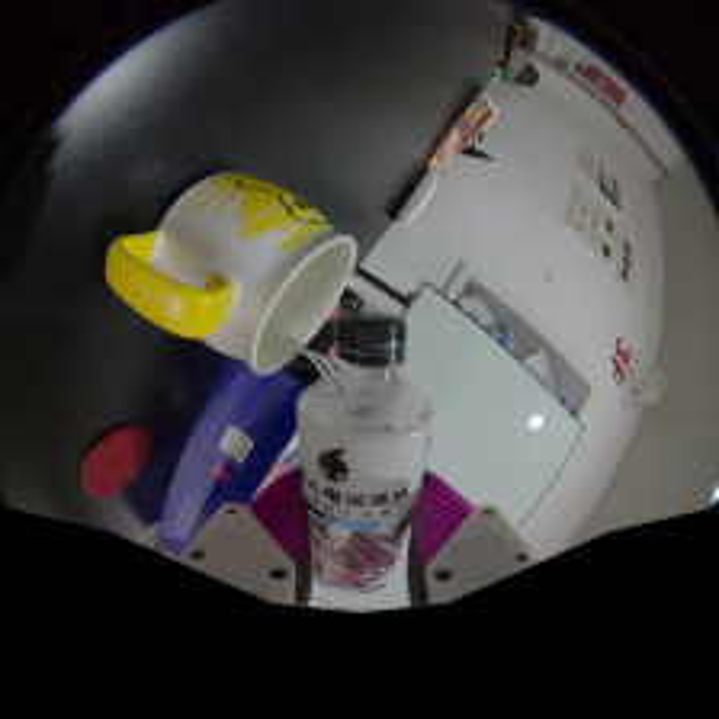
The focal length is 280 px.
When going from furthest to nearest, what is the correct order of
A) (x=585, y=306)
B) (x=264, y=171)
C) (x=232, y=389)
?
(x=585, y=306)
(x=232, y=389)
(x=264, y=171)

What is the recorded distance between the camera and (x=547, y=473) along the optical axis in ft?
2.780

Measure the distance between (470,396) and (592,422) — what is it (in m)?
1.143

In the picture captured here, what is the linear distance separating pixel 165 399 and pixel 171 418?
1.42 inches

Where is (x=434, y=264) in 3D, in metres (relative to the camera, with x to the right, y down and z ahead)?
(0.355, -0.444, 1.249)

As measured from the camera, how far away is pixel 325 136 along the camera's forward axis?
0.528 feet

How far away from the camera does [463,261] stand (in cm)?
122.9

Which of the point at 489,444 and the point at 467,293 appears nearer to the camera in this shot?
the point at 489,444

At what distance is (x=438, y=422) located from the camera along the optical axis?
2.652 feet

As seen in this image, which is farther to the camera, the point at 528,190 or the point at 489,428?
the point at 528,190

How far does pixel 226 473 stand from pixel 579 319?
170.5 centimetres

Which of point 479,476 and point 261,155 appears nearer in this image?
point 261,155

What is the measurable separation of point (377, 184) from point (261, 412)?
306 mm

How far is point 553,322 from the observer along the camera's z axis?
1214mm

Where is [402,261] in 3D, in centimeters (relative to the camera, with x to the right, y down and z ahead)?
(20.1, -45.5, 125.5)

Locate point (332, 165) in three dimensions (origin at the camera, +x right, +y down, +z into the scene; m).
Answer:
(-0.024, -0.166, 0.199)

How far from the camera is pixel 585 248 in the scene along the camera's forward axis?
3.938ft

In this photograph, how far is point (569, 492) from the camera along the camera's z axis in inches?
47.42

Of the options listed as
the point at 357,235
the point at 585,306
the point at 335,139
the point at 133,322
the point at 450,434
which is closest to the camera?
the point at 133,322

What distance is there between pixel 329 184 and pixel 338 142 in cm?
4.6

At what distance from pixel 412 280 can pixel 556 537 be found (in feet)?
6.270

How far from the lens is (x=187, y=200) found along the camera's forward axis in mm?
95

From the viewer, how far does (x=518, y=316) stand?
1.197 meters
